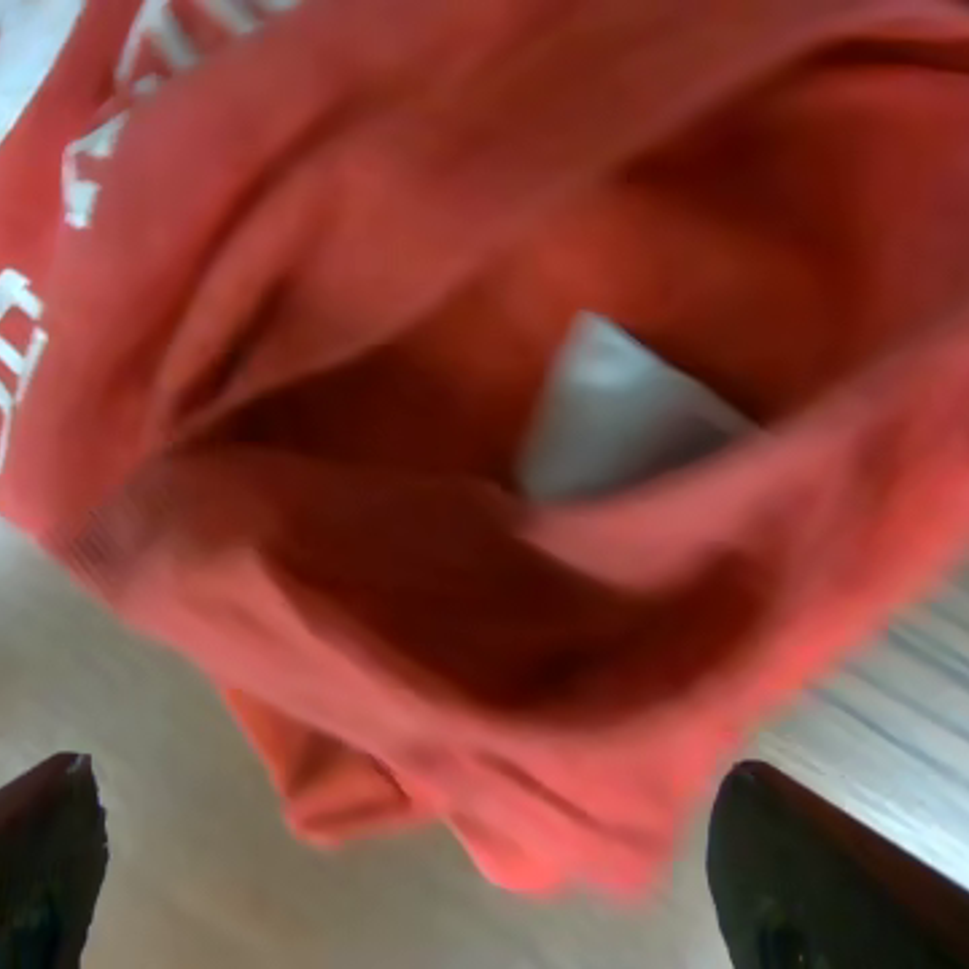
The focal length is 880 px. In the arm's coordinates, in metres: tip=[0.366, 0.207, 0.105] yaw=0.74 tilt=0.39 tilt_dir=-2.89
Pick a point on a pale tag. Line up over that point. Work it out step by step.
Pale tag: at (628, 413)
Spot straight below the gripper: (583, 519)
Error right in the image ~ 0.013 m
Error up in the image ~ 0.032 m
Image right, in the arm's axes = (cos(yaw), sin(yaw)) = (cos(0.74), sin(0.74)) = (0.738, 0.674)
Image up, in the arm's axes = (-sin(yaw), cos(yaw)) = (-0.674, 0.738)
Move = error right * image right + error up * image up = 0.013 * (0.738, 0.674) + 0.032 * (-0.674, 0.738) = (-0.012, 0.032) m
Target = tip + move = (0.366, 0.207) + (-0.012, 0.032) = (0.354, 0.239) m
Length of the move = sqrt((-0.012)**2 + 0.032**2) = 0.034 m
Lined up before moving (within 0.02 m)? 0.034 >= 0.02, so no
